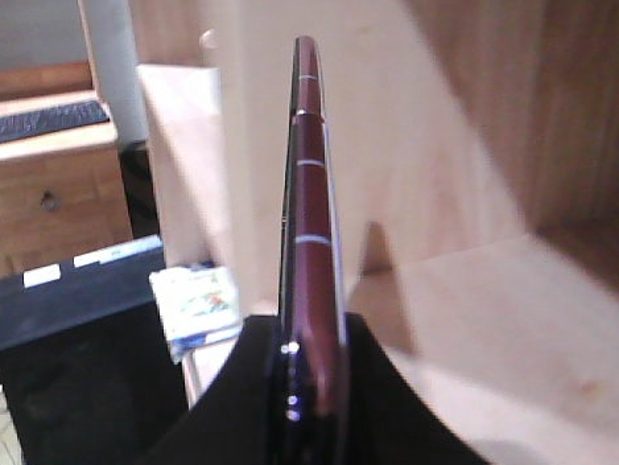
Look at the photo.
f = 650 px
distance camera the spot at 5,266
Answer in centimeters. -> It's roughly 181.8cm from the lens.
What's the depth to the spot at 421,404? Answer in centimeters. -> Around 9.0cm.
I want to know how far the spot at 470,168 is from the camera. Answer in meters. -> Around 0.408m.
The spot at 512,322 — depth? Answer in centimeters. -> The camera is 38.3cm from the spot at 512,322.
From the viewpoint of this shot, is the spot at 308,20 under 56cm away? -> Yes.
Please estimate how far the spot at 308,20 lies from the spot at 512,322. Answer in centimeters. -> About 20.6cm.
